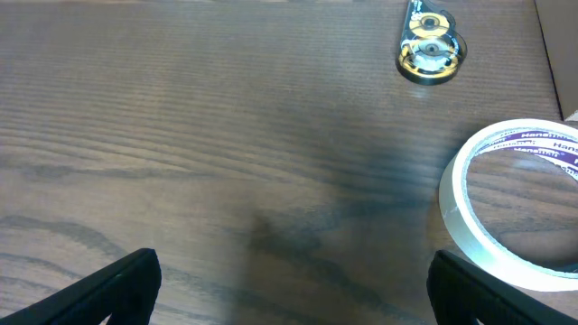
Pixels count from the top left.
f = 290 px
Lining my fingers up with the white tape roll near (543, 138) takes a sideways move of 5.8 inches to the right.
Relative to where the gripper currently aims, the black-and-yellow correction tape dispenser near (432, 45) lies 4.1 inches to the right and 2.2 inches up.
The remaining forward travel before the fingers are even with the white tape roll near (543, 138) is 3.4 inches.
